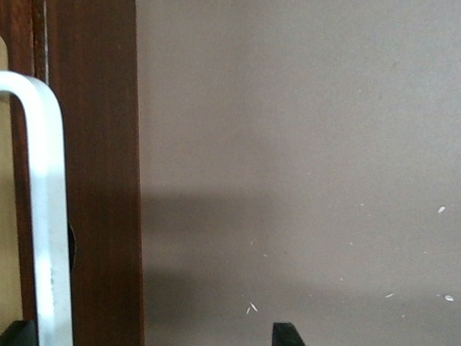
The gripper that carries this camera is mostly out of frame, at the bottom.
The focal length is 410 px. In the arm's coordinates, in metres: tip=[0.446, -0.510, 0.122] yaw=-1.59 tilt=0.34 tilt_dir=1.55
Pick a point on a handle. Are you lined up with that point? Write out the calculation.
Handle: pixel (48, 250)
Spot straight below the gripper: (226, 261)
Gap right in the image ≈ -0.032 m
Gap up in the image ≈ 0.042 m
Image right, in the arm's axes = (cos(yaw), sin(yaw)) = (cos(-1.59), sin(-1.59)) = (-0.019, -1.000)
Image up, in the arm's axes = (-sin(yaw), cos(yaw)) = (1.000, -0.019)
Move = gap right × image right + gap up × image up = -0.032 × (-0.019, -1.000) + 0.042 × (1.000, -0.019) = (0.043, 0.031) m
Target = tip + move = (0.446, -0.510) + (0.043, 0.031) = (0.489, -0.479) m
Length of the move = √(0.043² + 0.031²) = 0.053 m
Lined up (within 0.02 m)? 0.053 ≥ 0.02, so no
